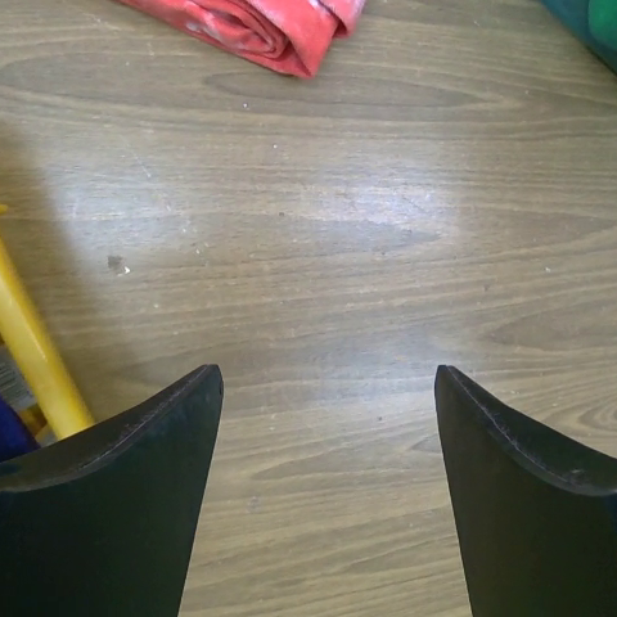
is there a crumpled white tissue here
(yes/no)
no
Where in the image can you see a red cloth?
<256, 26>
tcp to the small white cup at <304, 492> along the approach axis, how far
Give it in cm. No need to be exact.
no small white cup visible
